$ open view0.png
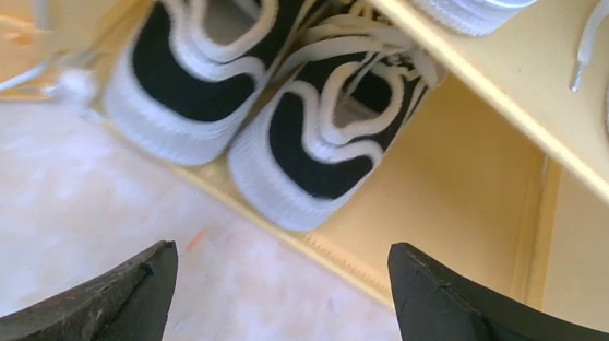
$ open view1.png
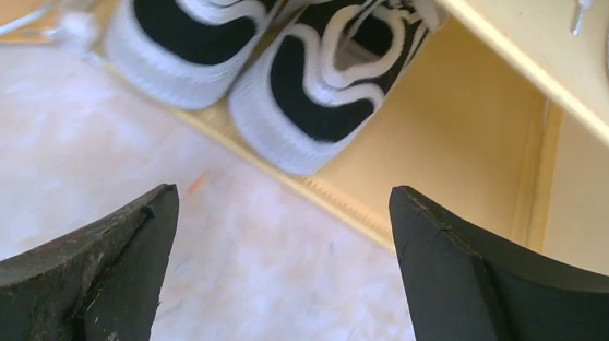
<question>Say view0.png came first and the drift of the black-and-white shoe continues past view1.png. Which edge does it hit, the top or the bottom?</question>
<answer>the top</answer>
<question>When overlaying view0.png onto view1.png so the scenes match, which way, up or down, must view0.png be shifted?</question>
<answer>up</answer>
